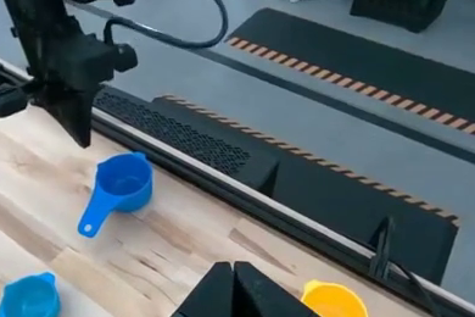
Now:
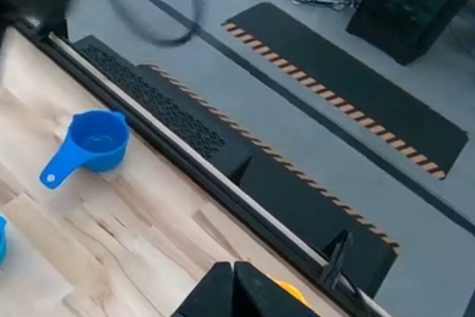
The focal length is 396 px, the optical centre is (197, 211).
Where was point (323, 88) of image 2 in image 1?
[339, 76]
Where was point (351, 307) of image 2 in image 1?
[408, 294]
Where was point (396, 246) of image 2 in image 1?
[455, 219]
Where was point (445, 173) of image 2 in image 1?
out of view
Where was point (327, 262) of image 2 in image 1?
[373, 253]
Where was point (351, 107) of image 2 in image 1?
[373, 89]
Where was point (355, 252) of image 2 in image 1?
[410, 234]
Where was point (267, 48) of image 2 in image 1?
[274, 51]
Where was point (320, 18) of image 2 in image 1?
[322, 9]
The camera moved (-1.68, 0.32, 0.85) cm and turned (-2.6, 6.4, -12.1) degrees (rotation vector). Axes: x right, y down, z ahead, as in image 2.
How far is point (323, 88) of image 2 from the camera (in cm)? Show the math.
Same point in image 1: (339, 76)
Lens distortion: small
With the camera's turn undone = (339, 76) rotated by (2.6, -6.4, 12.1) degrees = (319, 89)
Parallax in x = 319 - 323 = -4 px, too small to triangulate
Estimated depth ≈ 217.0 cm
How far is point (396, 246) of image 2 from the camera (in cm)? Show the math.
Same point in image 1: (455, 219)
Lens distortion: small
With the camera's turn undone = (455, 219) rotated by (2.6, -6.4, 12.1) degrees = (391, 247)
Parallax in x = 391 - 396 = -5 px, too small to triangulate
Estimated depth ≈ 166.6 cm
